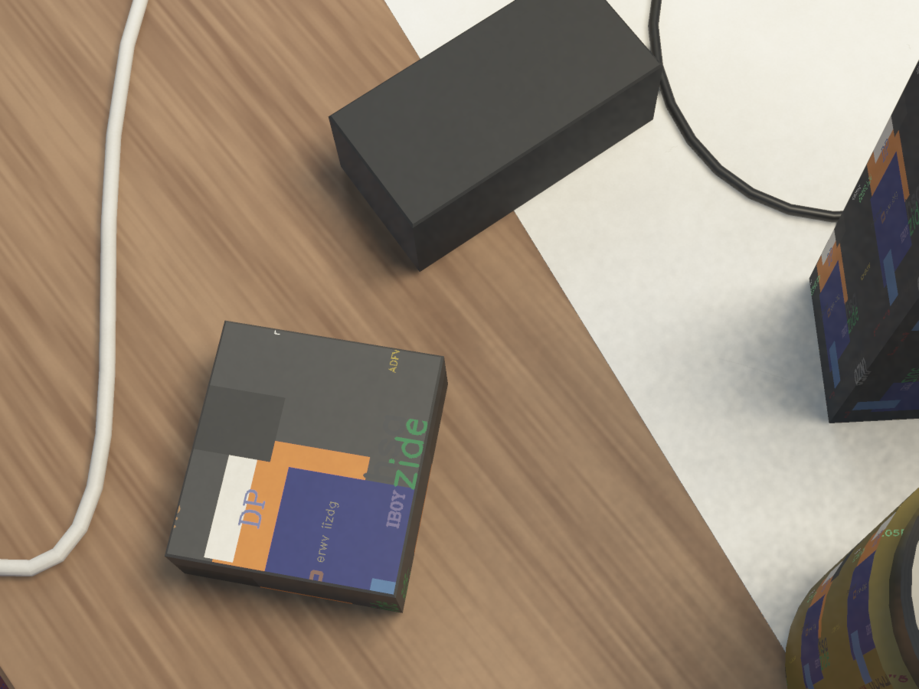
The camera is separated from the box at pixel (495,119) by 48.5 centimeters.
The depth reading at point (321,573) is 44.5 centimeters.
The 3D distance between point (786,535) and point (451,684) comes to 12.0 centimeters.
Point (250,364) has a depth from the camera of 46.9 centimeters.
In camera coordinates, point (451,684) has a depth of 46.3 centimeters.
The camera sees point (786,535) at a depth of 47.4 centimeters.
